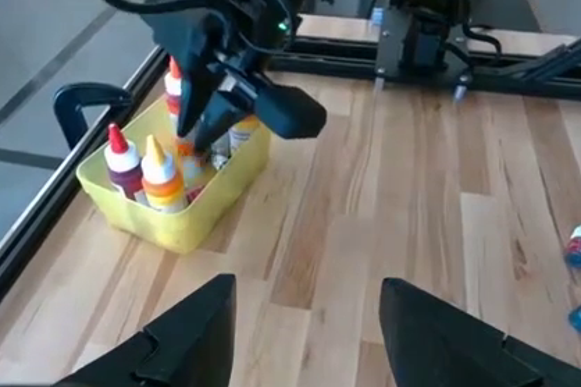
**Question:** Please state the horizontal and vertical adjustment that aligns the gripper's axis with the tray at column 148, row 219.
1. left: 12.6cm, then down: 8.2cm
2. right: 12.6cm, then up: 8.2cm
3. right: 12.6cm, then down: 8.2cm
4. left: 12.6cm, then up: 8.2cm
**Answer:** 1

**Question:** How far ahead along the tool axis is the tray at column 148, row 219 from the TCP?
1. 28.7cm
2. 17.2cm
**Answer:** 1

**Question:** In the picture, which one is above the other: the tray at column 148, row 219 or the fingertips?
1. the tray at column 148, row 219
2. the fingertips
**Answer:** 1

